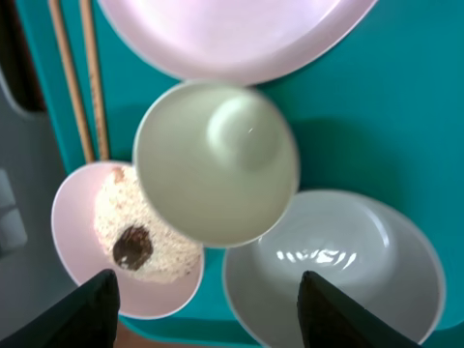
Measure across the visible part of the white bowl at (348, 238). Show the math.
True span ≈ 12.7 cm
Edge pixels: (223, 271), (440, 264)
Span in the image = √((440 - 223)² + (271 - 264)²) = 217 px
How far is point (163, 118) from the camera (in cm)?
14.9
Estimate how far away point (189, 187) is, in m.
0.167
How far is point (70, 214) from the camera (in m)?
0.234
